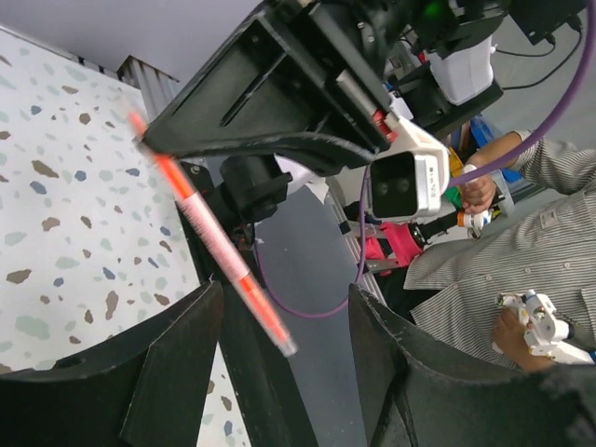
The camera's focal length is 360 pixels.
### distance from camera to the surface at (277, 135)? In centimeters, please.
18.7

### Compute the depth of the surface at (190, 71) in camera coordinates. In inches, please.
25.8

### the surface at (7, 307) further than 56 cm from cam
no

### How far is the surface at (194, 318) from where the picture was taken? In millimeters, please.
106

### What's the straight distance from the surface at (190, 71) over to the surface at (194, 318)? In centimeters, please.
65.3

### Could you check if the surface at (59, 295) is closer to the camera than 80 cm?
yes

